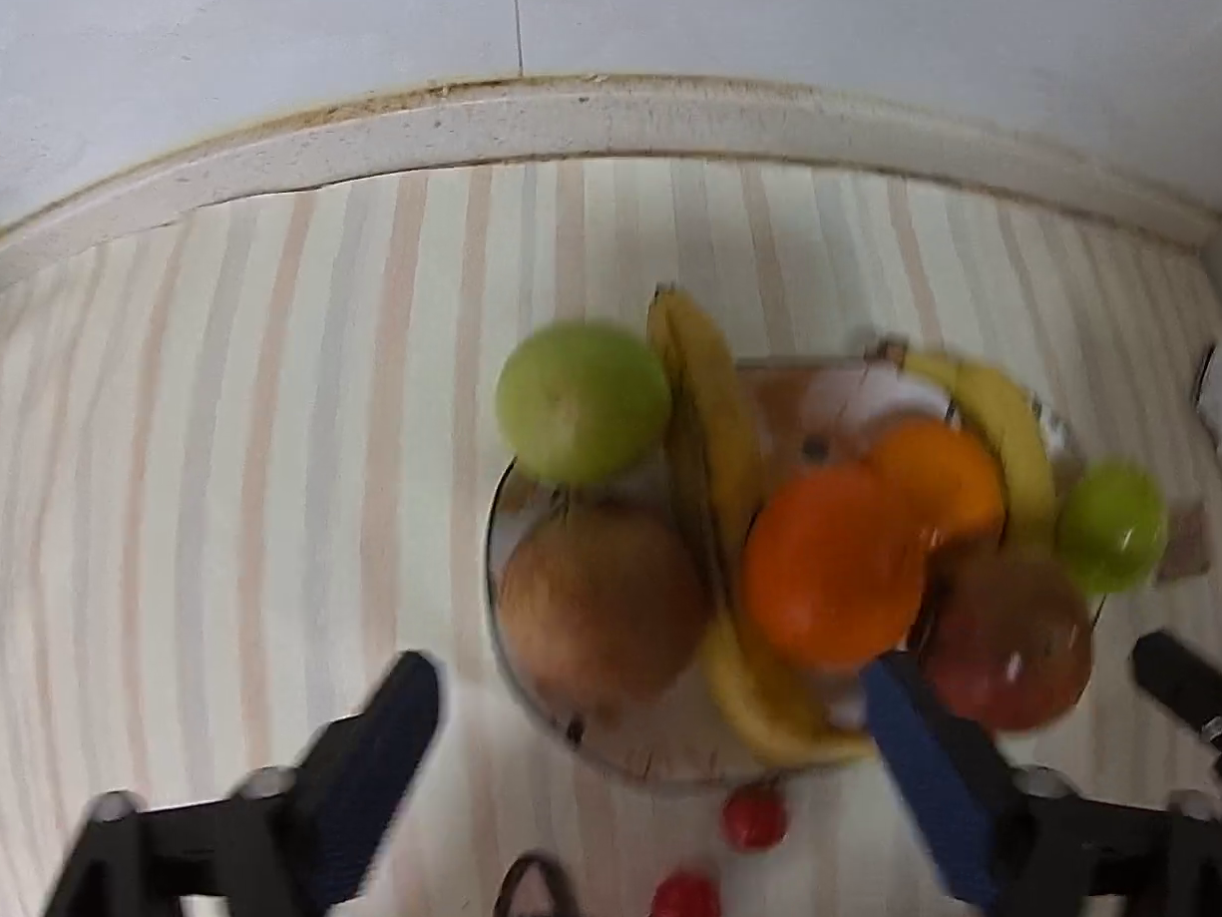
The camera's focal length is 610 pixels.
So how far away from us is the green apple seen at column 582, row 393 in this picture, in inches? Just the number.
6.5

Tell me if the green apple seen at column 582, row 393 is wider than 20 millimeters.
yes

